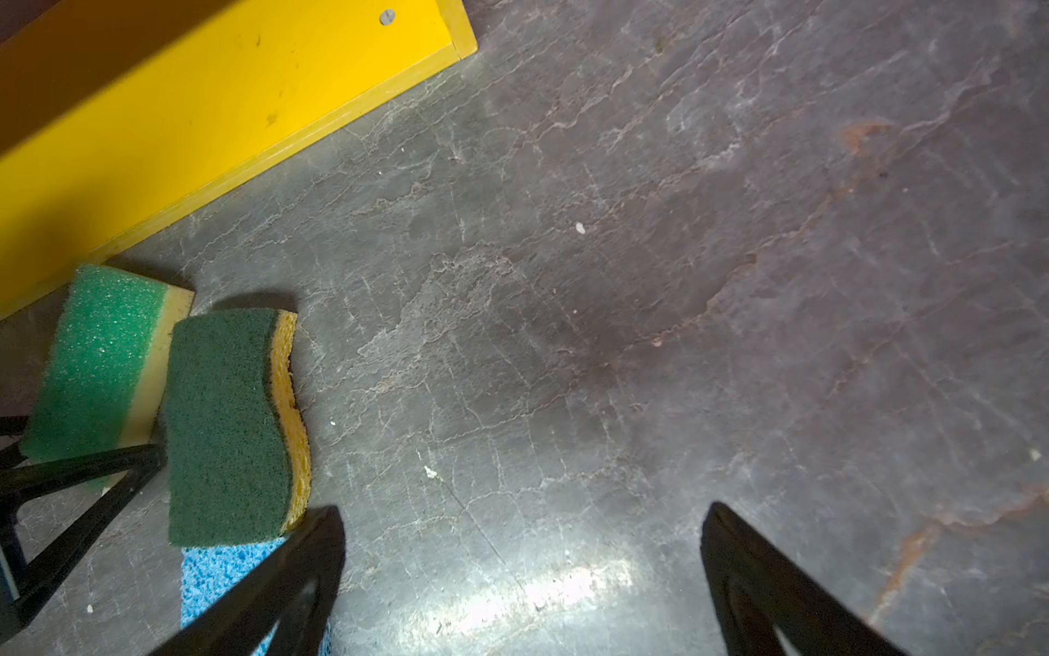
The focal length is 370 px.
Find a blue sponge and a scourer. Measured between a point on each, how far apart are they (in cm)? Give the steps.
Blue sponge: at (216, 566), depth: about 19.0 cm
Scourer: at (238, 445), depth: about 18.6 cm
Offset across the image: about 6.1 cm
Depth offset = 19.0 - 18.6 = 0.4 cm
Total distance = sqrt(offset across the image^2 + depth offset^2) = sqrt(6.1^2 + 0.4^2) = 6.1 cm
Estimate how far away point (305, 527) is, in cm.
8.5
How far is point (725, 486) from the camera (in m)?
0.160
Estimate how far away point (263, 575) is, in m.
0.071
